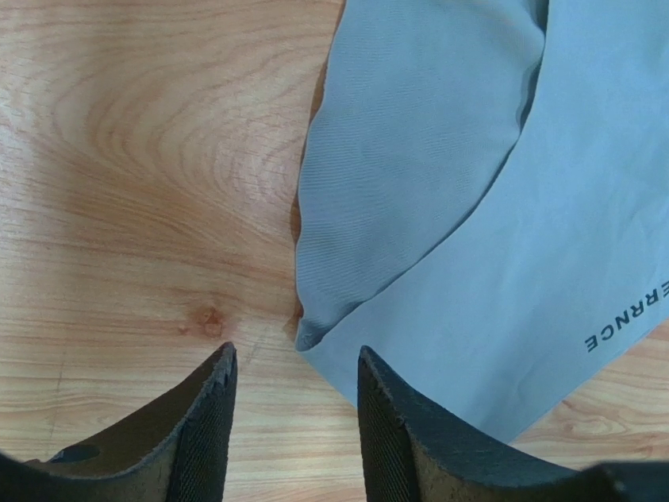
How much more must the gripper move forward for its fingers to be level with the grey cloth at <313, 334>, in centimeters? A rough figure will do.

2 centimeters

